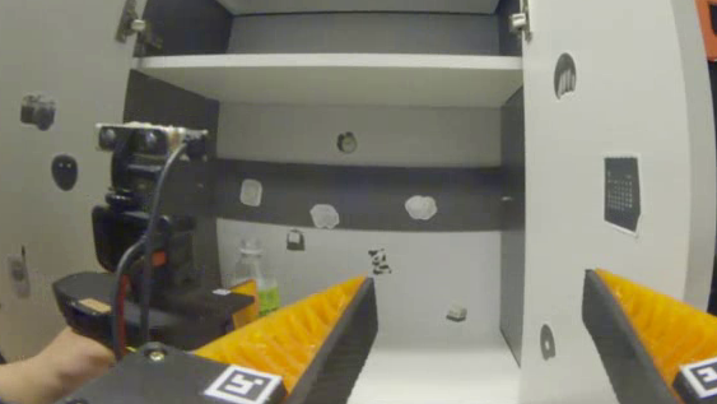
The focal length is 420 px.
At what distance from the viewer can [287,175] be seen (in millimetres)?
715

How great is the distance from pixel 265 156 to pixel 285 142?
0.156 feet

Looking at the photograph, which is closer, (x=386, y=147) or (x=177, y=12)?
(x=177, y=12)

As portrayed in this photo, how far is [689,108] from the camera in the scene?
11.6cm

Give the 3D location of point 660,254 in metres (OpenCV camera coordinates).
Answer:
(0.129, 0.035, 0.145)

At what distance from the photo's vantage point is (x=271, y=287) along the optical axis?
0.54 meters

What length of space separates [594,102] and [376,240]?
0.53 metres

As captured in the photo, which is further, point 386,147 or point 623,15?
point 386,147

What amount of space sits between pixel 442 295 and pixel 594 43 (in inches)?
22.89

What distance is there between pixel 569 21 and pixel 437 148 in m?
0.44

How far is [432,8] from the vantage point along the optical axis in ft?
2.00

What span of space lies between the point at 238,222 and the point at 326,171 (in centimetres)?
20.1

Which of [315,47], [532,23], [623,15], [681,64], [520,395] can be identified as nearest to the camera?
[681,64]

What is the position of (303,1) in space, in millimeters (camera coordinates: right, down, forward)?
(-110, -366, 608)

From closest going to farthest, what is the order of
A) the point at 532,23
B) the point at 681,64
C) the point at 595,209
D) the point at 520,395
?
1. the point at 681,64
2. the point at 595,209
3. the point at 532,23
4. the point at 520,395

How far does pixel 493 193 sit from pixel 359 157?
23.6 centimetres

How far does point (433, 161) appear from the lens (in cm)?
67.0

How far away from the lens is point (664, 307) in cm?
10.3

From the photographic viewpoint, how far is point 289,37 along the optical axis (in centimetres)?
68.5

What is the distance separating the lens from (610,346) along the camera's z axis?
0.11 metres

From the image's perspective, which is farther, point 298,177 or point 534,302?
point 298,177

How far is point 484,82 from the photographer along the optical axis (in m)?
0.46

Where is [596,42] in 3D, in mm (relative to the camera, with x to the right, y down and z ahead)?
(138, -103, 192)
